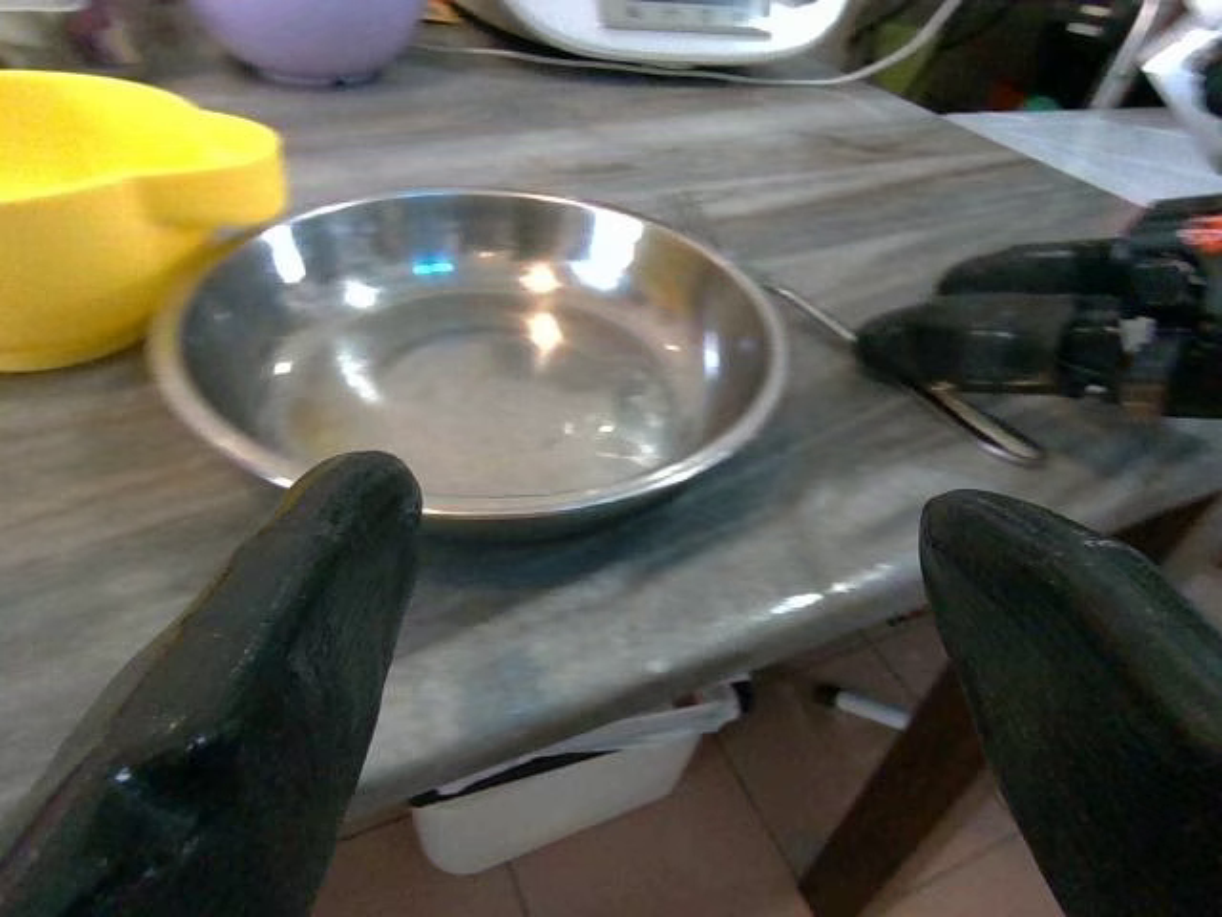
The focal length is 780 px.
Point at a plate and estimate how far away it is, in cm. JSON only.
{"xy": [468, 352], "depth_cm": 23.9}
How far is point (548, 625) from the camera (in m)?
0.169
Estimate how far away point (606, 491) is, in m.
0.159
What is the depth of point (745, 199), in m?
0.372
